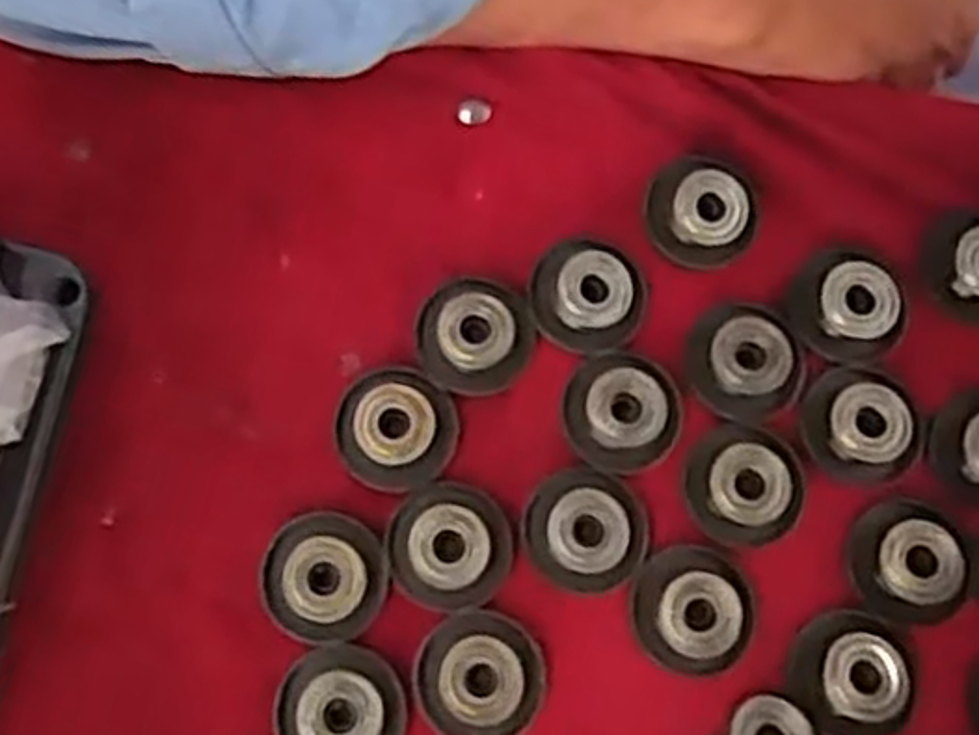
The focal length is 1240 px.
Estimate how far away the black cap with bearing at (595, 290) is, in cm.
34.8
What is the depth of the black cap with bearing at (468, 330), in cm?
34.3
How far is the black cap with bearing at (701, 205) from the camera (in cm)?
35.5
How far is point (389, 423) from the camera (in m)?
0.329
